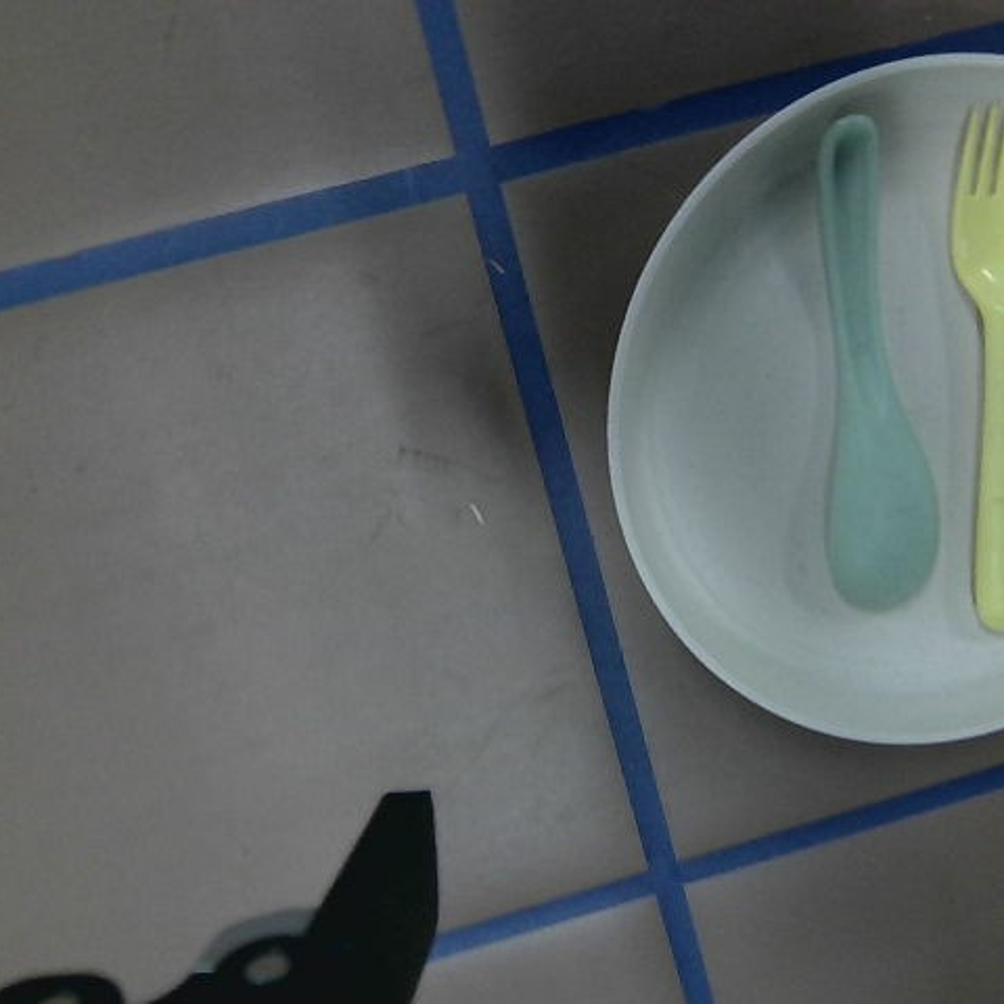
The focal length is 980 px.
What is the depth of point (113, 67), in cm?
25.8
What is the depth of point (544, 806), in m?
0.336
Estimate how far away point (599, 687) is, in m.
0.326
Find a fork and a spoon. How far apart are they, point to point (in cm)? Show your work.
Fork: pixel (992, 239), depth ≈ 28.3 cm
Spoon: pixel (881, 486), depth ≈ 31.3 cm
Gap in the image plane ≈ 7.5 cm
Depth gap = 31.3 − 28.3 = 3.0 cm
Straight-line distance = √(gap in the image plane² + depth gap²) = √(7.5² + 3.0²) = 8.1 cm
